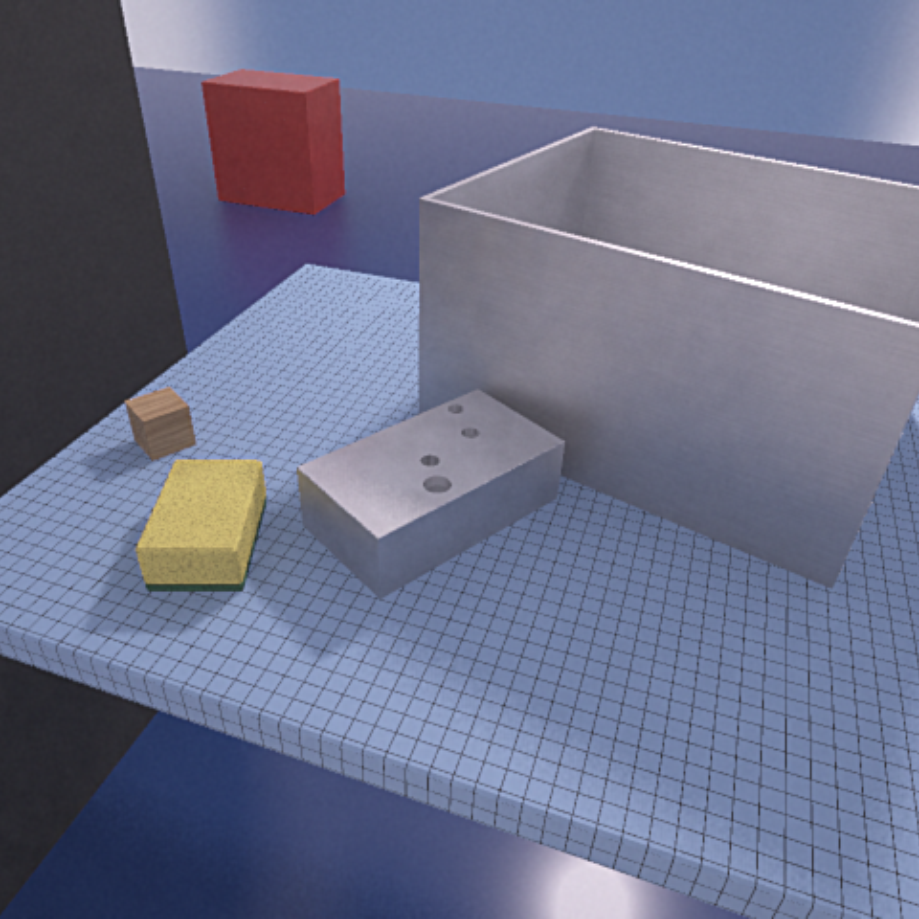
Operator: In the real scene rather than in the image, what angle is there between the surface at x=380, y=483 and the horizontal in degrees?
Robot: 0
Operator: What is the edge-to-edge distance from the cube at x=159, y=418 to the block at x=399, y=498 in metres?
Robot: 0.140
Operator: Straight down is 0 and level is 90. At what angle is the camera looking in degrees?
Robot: 54
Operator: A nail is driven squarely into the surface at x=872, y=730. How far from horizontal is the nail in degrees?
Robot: 90
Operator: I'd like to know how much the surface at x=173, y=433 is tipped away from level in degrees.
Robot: 90
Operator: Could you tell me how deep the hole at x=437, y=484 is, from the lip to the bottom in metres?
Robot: 0.008
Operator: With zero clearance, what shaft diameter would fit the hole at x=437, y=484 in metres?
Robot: 0.019
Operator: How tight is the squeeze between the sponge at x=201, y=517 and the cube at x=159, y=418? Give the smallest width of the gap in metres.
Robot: 0.059
